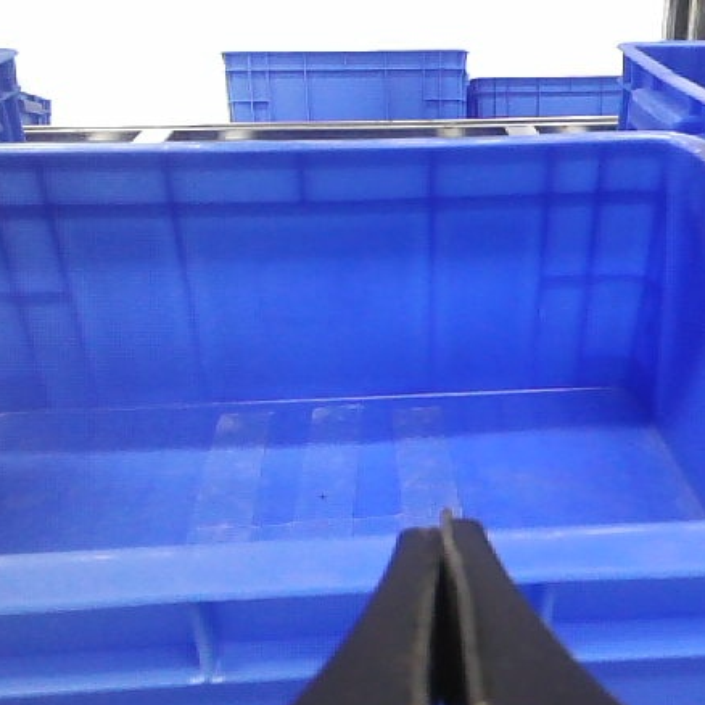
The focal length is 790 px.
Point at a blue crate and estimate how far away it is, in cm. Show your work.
Position in the image: (272, 84)
Endpoints: (228, 87), (466, 84)
Size in the image = √((466 − 228)² + (87 − 84)²) = 238 px
Real size ≈ 43.7 cm
Depth = focal length × real size ÷ size in the image = 790 × 43.7 ÷ 238 = 145.1 cm
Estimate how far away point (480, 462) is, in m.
0.449
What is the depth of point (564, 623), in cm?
16.9
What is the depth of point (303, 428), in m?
0.473
